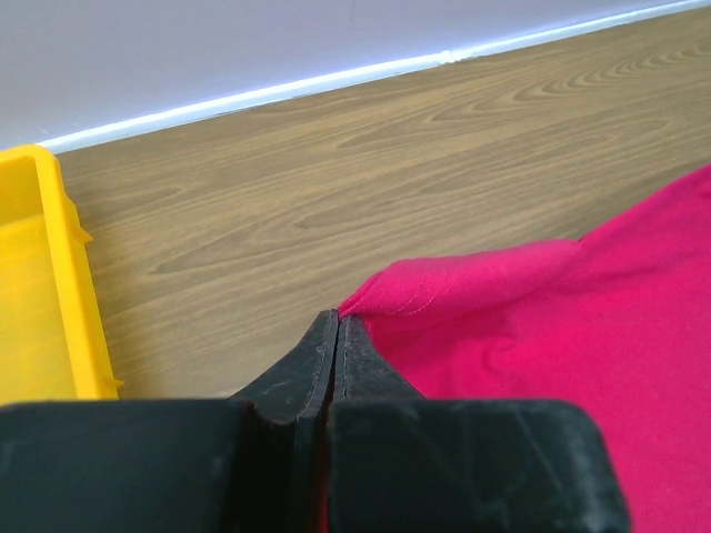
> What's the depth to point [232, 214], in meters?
about 0.37 meters
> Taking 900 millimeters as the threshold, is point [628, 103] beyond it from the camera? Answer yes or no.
no
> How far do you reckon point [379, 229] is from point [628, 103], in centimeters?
about 30 centimeters
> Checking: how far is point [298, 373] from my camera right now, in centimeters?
about 9 centimeters
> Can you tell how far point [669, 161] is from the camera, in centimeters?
about 42 centimeters
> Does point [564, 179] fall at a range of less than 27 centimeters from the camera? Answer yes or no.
no
